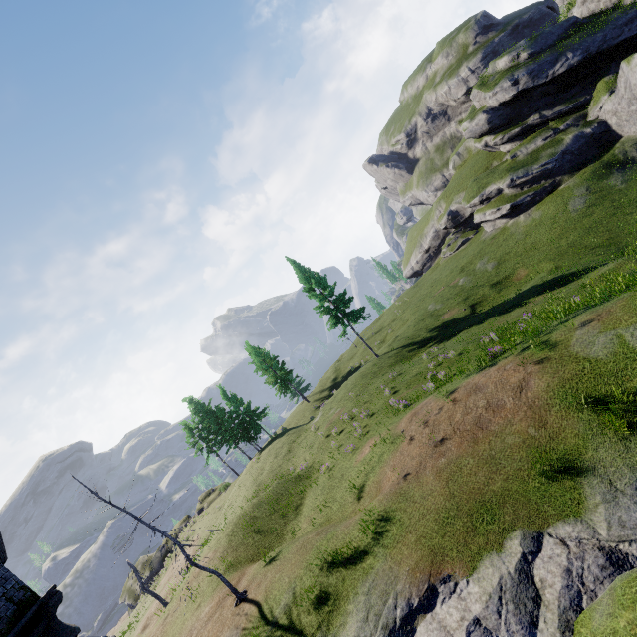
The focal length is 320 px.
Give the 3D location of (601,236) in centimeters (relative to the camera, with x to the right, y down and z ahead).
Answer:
(2388, -692, 2686)

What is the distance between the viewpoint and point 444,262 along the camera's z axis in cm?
5053

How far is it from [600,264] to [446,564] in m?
24.2

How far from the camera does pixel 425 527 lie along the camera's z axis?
991 cm

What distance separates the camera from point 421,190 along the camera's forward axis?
2736 inches

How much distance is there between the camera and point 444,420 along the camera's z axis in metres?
13.5

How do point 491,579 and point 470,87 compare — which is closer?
point 491,579

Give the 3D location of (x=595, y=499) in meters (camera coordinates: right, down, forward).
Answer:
(6.73, 4.38, 7.73)

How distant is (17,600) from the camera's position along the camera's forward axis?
6562mm

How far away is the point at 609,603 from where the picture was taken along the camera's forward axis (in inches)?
227

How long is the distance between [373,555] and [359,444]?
30.7 ft

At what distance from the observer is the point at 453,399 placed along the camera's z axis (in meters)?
14.0

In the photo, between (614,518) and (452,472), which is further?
(452,472)

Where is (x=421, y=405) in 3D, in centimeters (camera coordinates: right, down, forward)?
(540, 456, 1669)

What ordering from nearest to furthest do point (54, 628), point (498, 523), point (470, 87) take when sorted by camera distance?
1. point (54, 628)
2. point (498, 523)
3. point (470, 87)

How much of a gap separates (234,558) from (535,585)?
16.4 m

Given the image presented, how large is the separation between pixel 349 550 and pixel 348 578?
100 centimetres

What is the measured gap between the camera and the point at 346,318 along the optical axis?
36062 mm

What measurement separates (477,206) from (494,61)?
16.7m

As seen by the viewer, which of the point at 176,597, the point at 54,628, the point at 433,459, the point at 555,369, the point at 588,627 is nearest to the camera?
the point at 588,627

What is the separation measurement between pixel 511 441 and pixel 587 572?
12.7ft

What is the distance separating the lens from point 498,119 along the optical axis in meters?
39.9

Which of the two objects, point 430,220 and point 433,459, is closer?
point 433,459
